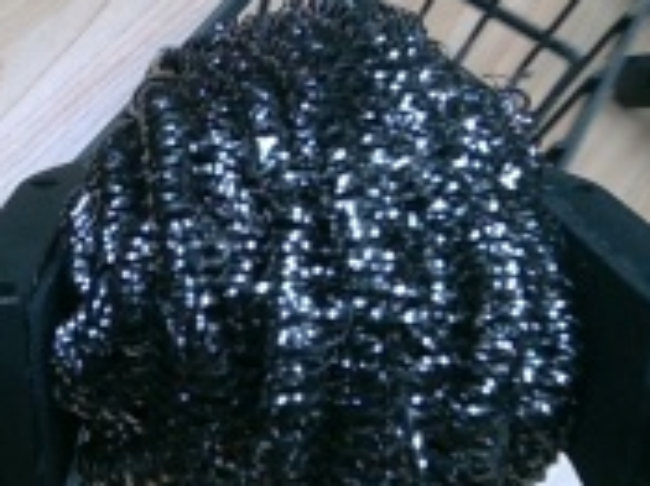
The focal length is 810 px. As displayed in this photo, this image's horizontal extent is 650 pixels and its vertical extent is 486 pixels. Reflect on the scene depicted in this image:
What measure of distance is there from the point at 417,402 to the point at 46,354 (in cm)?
3.5

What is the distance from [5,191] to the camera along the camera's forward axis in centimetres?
26.4

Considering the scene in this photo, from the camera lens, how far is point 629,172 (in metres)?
0.340

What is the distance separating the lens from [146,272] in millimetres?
76

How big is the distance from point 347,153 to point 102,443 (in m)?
0.037

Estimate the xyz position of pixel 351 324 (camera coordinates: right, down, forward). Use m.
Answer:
(0.002, 0.007, 0.074)

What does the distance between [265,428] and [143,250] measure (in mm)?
20

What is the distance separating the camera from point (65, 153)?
276 millimetres

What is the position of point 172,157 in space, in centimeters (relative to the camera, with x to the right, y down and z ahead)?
(-1.5, -0.8, 7.8)

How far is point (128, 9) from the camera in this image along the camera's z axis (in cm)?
31.0

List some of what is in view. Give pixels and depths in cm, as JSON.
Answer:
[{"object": "dark steel-wool scourer", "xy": [317, 306], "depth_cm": 7.4}]

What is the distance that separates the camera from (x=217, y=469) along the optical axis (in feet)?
0.252

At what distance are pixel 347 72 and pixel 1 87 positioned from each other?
233mm

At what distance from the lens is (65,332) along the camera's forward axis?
0.078 m

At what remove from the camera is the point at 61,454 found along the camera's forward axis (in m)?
0.081
